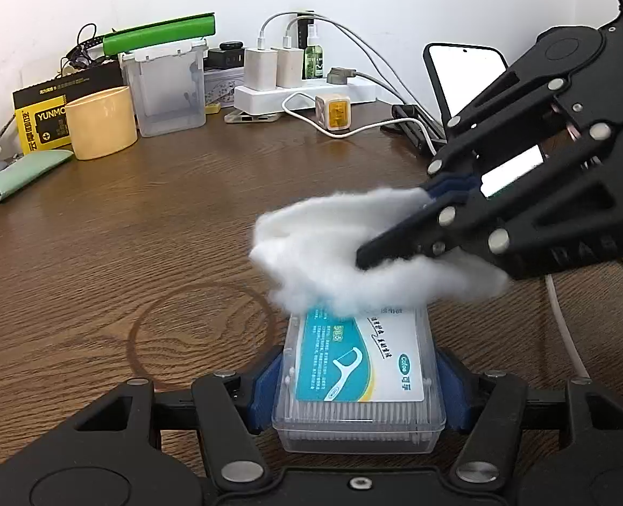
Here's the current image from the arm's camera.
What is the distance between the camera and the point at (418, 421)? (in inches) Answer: The point at (418, 421) lies at roughly 4.1 in from the camera.
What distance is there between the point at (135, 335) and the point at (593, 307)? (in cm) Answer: The segment joining the point at (135, 335) and the point at (593, 307) has a length of 24.3 cm.
